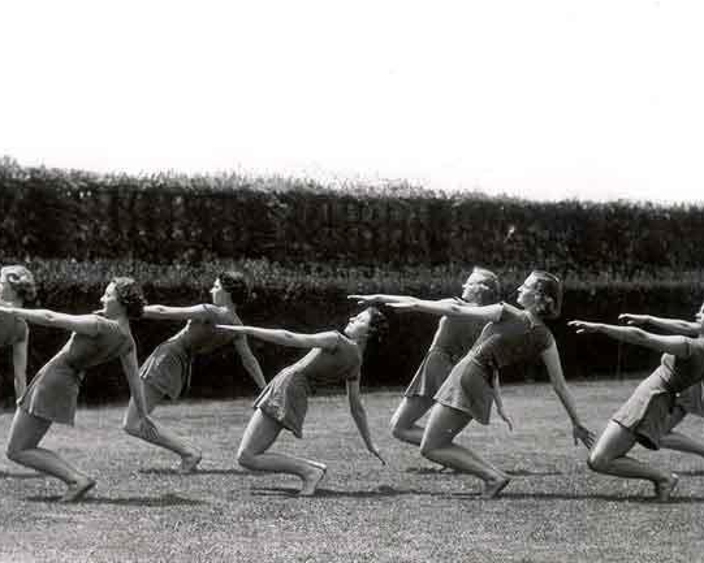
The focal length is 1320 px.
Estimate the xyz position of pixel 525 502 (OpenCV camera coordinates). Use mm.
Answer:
(1202, 1536, 9183)

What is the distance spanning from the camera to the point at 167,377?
10.8 m

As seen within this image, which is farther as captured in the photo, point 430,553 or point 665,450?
point 665,450

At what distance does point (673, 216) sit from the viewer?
528 inches

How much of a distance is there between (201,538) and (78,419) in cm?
382

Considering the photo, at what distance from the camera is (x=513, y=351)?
9.25 m

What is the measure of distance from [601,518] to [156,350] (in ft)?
13.2

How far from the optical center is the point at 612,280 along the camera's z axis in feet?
44.5

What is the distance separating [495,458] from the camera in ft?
35.5

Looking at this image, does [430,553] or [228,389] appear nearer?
[430,553]

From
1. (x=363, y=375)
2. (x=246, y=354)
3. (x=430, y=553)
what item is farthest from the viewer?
(x=363, y=375)

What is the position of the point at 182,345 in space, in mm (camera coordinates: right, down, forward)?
(-1375, 518, 10742)

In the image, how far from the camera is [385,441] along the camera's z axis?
11224 mm

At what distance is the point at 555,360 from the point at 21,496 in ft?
12.3

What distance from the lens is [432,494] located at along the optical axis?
9436 mm

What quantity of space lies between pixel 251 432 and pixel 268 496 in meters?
0.47

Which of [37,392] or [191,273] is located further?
[191,273]

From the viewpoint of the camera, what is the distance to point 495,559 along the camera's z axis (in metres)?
7.83

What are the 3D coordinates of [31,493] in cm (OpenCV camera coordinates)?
(-219, 145, 906)

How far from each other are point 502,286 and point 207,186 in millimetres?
3638

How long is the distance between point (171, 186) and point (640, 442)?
6.70 m

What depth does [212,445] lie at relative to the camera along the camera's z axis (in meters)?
10.9

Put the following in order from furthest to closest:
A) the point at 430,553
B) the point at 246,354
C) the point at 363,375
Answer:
the point at 363,375
the point at 246,354
the point at 430,553
